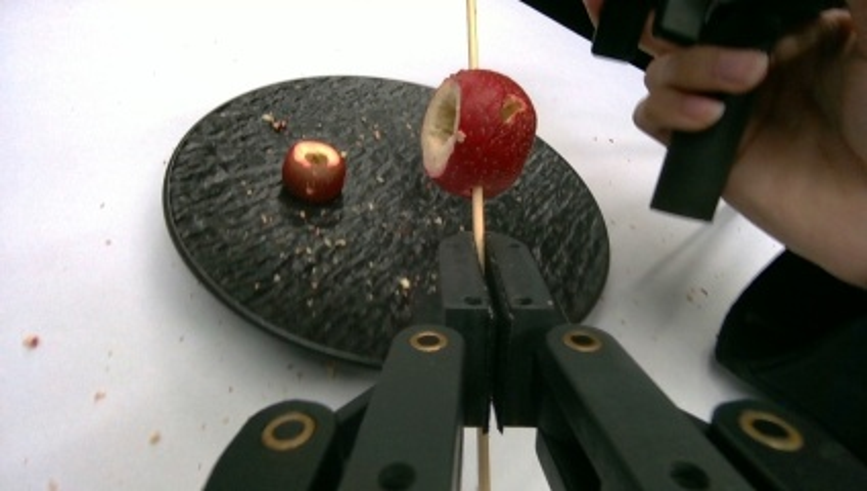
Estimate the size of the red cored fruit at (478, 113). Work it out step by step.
Physical size ≈ 2.2 cm
Endpoints: (478, 70), (478, 185)
Size in pixels = 185 − 70 = 115 px
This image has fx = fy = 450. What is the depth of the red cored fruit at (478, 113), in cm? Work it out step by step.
Depth = focal length × physical size ÷ size in pixels = 450 × 2.2 ÷ 115 = 8.6 cm
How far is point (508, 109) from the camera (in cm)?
8.4
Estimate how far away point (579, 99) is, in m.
0.396
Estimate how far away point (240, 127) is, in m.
0.224
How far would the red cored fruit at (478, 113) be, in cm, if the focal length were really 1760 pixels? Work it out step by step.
Depth = focal length × physical size ÷ size in pixels = 1760 × 2.2 ÷ 115 = 33.7 cm
